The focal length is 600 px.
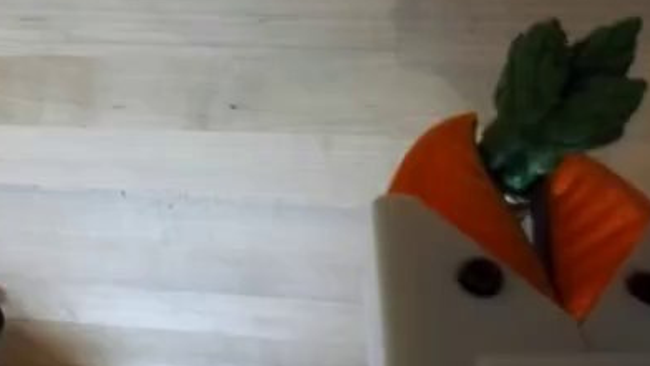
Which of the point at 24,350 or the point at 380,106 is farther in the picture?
the point at 24,350

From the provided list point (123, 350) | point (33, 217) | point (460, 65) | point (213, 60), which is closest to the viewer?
point (460, 65)

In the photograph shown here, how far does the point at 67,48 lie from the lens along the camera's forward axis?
0.307 metres

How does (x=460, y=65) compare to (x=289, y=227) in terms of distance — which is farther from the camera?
(x=289, y=227)

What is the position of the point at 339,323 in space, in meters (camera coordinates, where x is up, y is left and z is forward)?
(-0.091, -0.010, 0.399)

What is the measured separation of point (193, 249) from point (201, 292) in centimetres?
3.8

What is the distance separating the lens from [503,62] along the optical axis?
271 millimetres

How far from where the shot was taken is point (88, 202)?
373 millimetres

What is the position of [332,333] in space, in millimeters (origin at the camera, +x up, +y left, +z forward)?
(-99, -5, 405)

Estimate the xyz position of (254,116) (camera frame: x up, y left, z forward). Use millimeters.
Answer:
(35, 36, 314)

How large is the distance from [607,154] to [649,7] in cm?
7.6

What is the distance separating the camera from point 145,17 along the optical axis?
0.947ft

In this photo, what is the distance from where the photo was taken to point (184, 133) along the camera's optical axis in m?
0.327

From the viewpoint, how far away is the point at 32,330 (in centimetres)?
46.2

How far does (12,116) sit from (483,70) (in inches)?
10.10

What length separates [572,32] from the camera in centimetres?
25.7

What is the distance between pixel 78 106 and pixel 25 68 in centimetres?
3.2

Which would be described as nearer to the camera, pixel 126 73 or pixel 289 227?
pixel 126 73

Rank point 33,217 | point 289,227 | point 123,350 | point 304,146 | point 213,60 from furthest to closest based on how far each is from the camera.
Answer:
point 123,350 → point 33,217 → point 289,227 → point 304,146 → point 213,60

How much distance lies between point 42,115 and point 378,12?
197mm

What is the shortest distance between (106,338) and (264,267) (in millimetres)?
153

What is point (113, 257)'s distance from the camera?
1.306ft

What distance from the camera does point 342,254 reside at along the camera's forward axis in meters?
0.362
